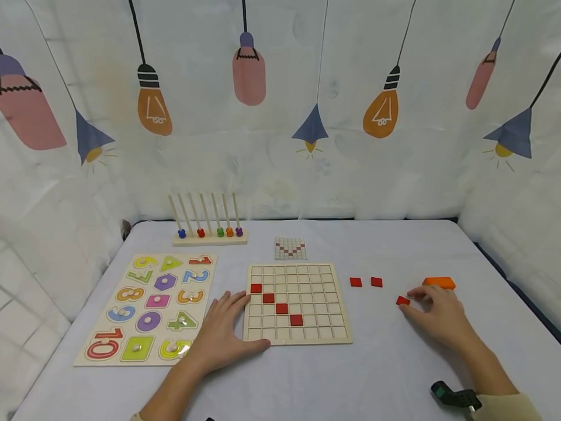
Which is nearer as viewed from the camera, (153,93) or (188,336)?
(188,336)

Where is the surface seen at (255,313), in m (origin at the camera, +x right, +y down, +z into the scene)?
(-0.054, 0.252, 0.593)

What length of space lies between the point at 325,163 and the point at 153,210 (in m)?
0.554

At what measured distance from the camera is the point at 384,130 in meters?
0.681

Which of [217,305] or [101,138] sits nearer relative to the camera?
[217,305]

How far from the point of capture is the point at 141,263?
0.698m

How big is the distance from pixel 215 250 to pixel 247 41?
557 mm

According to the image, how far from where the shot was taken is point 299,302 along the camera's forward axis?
0.619 meters

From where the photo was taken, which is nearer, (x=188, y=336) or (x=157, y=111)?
(x=188, y=336)

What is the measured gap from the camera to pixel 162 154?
70.9cm

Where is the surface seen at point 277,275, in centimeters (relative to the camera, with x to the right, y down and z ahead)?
(-0.9, 18.4, 68.5)

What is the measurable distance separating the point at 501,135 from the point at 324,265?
1.946 ft

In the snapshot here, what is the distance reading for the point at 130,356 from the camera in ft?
1.670

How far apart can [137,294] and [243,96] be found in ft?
1.859

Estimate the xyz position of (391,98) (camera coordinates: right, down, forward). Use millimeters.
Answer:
(259, -289, 637)

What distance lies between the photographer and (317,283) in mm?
666

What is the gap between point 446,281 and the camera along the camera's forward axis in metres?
0.642

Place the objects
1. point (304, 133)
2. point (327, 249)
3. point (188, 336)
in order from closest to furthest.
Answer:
1. point (188, 336)
2. point (304, 133)
3. point (327, 249)

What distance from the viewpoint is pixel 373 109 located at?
0.642 metres

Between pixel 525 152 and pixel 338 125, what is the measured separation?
0.444 meters

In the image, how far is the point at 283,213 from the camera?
0.871 metres

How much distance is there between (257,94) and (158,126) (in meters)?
0.259

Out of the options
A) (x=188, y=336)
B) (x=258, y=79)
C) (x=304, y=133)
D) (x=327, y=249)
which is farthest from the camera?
(x=327, y=249)
